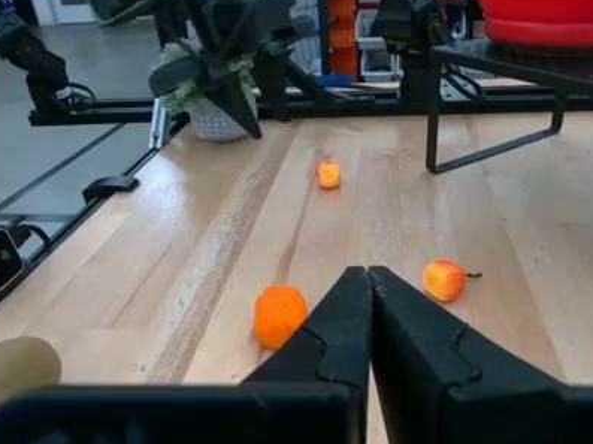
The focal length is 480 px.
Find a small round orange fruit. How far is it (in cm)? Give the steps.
Position in the image: (280, 307)
Edges: (255, 336), (300, 291)
Apparent size = sqrt((300 - 255)^2 + (336 - 291)^2) = 64 px
Physical size: about 4.1 cm
Depth = focal length * physical size / apparent size = 480 * 4.1 / 64 = 30.7 cm
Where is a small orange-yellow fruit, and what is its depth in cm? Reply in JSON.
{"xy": [330, 171], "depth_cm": 52.4}
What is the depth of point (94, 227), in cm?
48.8
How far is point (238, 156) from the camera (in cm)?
62.8
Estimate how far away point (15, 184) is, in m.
2.642
